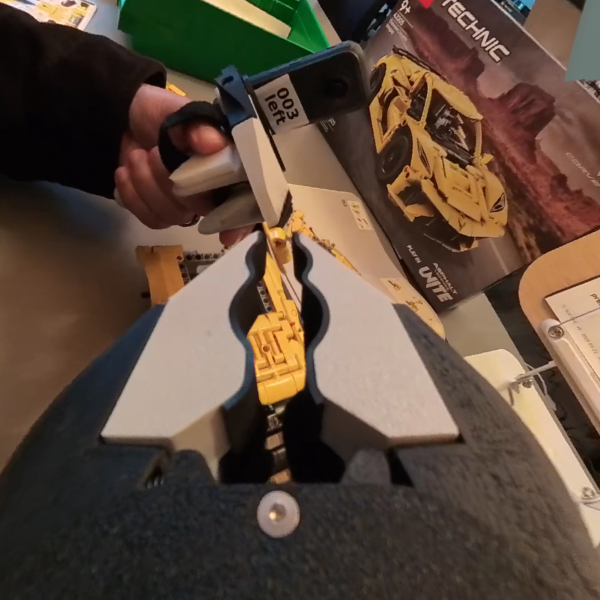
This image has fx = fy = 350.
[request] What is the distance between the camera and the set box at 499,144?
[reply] 39.9cm
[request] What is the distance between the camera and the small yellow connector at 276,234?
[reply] 14.9cm
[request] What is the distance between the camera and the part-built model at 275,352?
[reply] 25.5cm
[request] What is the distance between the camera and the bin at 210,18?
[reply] 40.3cm
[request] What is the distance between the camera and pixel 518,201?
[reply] 39.7cm
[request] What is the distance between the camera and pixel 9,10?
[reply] 19.3cm
